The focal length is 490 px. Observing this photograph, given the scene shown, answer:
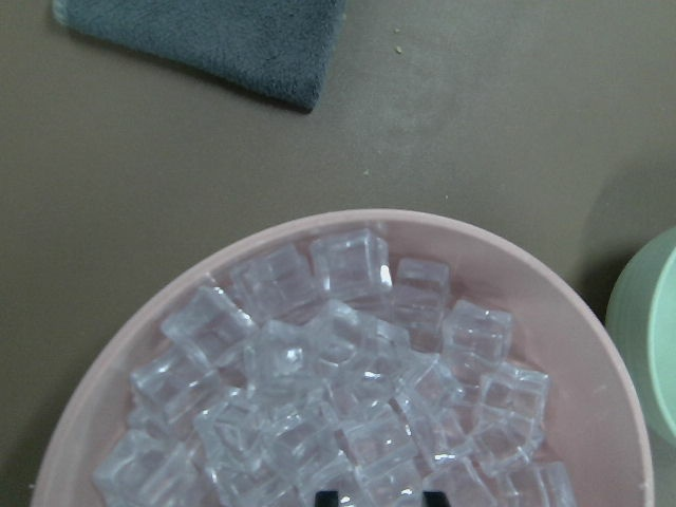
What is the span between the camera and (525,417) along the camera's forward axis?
0.656ft

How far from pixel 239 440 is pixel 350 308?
6.3 centimetres

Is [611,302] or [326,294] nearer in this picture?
[326,294]

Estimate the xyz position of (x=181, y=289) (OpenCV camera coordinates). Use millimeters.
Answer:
(-51, 12, 157)

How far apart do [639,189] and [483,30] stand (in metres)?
0.14

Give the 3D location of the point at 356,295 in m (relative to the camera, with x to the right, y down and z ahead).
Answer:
(0.006, 0.016, 0.183)

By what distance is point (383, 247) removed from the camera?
178mm

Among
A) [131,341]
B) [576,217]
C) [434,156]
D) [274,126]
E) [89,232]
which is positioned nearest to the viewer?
[131,341]

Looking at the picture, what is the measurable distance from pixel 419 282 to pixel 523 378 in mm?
59

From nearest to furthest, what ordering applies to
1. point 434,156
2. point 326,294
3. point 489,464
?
point 326,294, point 489,464, point 434,156

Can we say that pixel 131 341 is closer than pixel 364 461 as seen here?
Yes

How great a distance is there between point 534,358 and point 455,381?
34 mm

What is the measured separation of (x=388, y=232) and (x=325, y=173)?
0.278ft

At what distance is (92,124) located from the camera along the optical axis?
224 millimetres

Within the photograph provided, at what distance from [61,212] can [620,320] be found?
0.907 feet

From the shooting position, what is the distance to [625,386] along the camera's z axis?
6.93 inches

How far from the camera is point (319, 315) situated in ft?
0.60

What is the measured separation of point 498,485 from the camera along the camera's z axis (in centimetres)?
20.2

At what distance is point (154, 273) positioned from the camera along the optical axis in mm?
230

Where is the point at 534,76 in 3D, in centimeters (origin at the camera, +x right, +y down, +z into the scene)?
(11.3, -10.1, 28.1)

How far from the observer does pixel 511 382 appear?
20.0 centimetres

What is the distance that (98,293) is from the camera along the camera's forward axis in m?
0.22

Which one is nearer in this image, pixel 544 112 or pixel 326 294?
pixel 326 294
